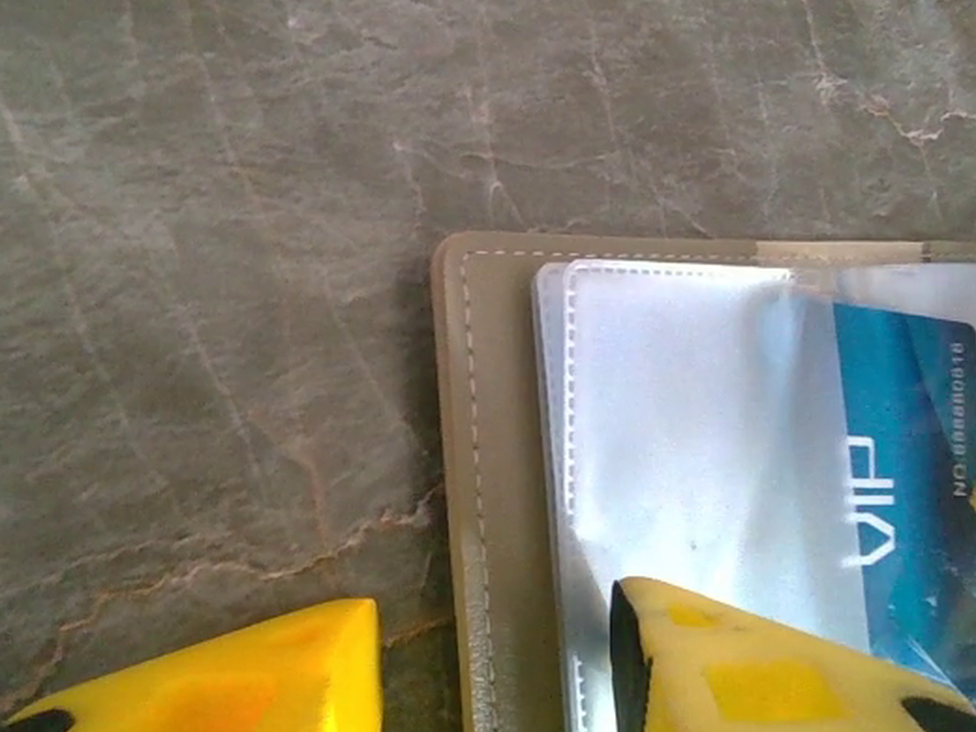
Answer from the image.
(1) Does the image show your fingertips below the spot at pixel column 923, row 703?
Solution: No.
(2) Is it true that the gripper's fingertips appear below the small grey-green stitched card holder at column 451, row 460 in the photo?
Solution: Yes.
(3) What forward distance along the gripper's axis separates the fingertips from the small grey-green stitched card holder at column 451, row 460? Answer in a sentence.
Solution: The small grey-green stitched card holder at column 451, row 460 lies ahead of the gripper tips, along the gripper axis, by 13 mm.
